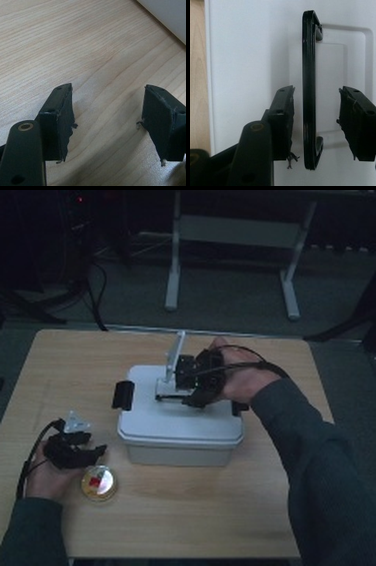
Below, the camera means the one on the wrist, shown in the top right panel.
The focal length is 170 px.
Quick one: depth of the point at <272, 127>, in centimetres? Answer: About 7.7 centimetres
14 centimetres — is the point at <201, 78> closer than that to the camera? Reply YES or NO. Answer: NO
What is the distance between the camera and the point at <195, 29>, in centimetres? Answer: About 26.0 centimetres
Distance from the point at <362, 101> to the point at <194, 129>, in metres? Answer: About 0.259 metres
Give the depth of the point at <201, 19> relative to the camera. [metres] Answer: About 0.261 metres
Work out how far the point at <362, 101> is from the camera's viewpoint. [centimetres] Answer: About 8.3 centimetres
